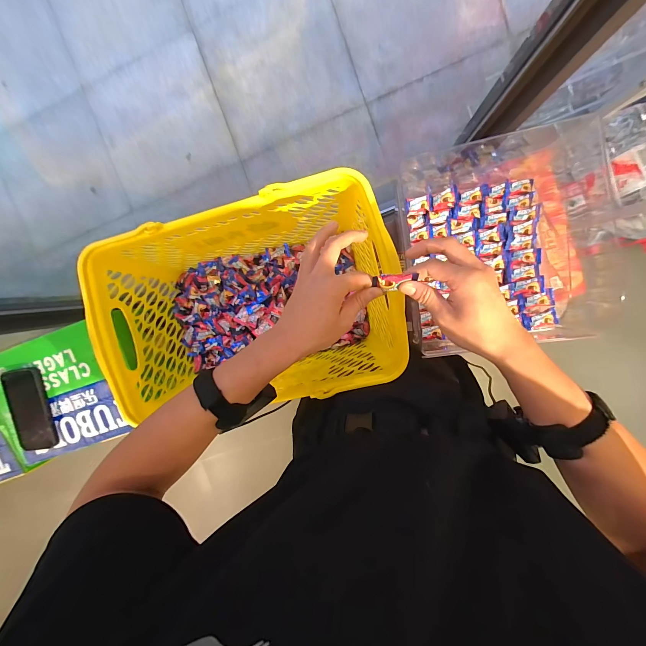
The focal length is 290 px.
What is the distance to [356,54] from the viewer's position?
1.197 meters

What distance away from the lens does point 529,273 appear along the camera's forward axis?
1.623ft

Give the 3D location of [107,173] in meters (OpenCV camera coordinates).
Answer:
(-1.048, -0.726, 1.416)

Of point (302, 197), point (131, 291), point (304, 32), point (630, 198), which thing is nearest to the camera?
point (302, 197)

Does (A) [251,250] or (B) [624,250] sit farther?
(B) [624,250]

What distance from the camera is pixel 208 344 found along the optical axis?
61.8 centimetres

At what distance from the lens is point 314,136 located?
4.131 ft

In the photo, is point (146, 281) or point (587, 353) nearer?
point (146, 281)

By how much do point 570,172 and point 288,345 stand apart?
99.3 centimetres

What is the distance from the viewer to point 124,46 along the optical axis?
1305 mm

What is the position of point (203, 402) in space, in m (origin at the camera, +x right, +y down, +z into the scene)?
(-0.121, 0.080, 0.295)

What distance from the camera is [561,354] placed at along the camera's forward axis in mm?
1594

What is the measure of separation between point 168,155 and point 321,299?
1.457 meters

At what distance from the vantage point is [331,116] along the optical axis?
1.230 meters

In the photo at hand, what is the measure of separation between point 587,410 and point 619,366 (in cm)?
167.9

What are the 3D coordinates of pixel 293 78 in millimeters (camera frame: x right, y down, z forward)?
(-124, -1031, 1229)

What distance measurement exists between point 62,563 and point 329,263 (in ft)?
1.134

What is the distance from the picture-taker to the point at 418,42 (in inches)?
45.86

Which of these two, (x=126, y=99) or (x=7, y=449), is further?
(x=126, y=99)

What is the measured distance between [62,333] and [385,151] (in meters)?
1.267

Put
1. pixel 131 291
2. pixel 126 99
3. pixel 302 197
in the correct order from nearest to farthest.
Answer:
1. pixel 302 197
2. pixel 131 291
3. pixel 126 99

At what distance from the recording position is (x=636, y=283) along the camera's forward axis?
51.24 inches

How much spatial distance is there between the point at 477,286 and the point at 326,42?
144.3 cm
